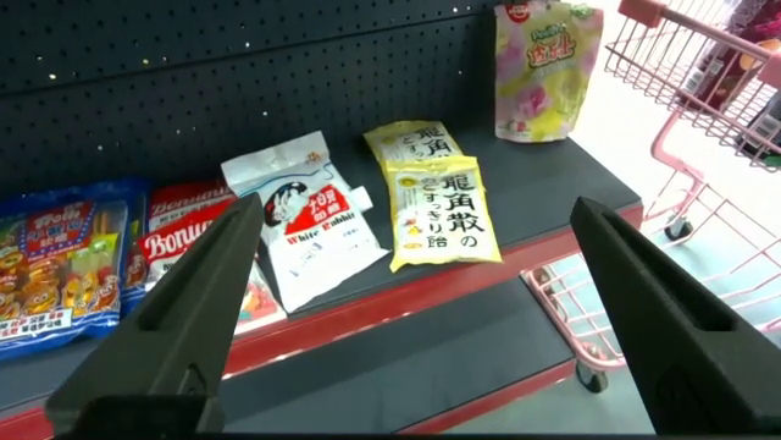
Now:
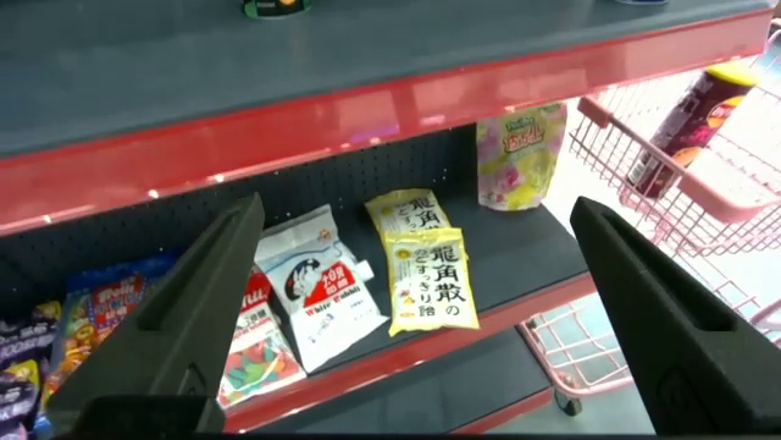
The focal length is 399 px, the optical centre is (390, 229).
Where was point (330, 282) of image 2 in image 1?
[318, 208]
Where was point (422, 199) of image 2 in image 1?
[430, 129]
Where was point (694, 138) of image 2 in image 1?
[775, 25]
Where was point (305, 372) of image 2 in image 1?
[285, 311]
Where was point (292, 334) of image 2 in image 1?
[269, 265]
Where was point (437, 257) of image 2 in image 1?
[449, 185]
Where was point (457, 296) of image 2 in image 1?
[473, 226]
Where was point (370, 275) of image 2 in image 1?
[368, 205]
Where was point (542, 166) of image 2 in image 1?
[572, 89]
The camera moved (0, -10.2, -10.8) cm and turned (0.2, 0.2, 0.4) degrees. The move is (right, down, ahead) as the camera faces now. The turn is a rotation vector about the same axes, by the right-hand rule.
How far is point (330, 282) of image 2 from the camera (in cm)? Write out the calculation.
Match in image 1: (318, 208)
Lens distortion: small
Without the rotation = (318, 208) rotated by (-0.2, -0.2, -0.4) degrees = (316, 210)
Shift in y = 210 - 282 = -72 px
Pixels from centre = 210 - 229 = -19 px
Depth = (focal length * move down - pixels from centre * move ahead) / shift = (399 * (-10.2) - (-19) * (-10.8)) / (-72) = (-4069.8 - 205.2) / (-72) = -4275 / (-72) = 59.4 cm
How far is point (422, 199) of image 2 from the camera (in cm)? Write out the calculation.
Match in image 1: (430, 129)
Lens distortion: small
Without the rotation = (430, 129) rotated by (-0.2, -0.2, -0.4) degrees = (428, 130)
Shift in y = 130 - 199 = -69 px
Pixels from centre = 130 - 229 = -99 px
Depth = (focal length * move down - pixels from centre * move ahead) / shift = (399 * (-10.2) - (-99) * (-10.8)) / (-69) = (-4069.8 - 1069.2) / (-69) = -5139 / (-69) = 74.5 cm
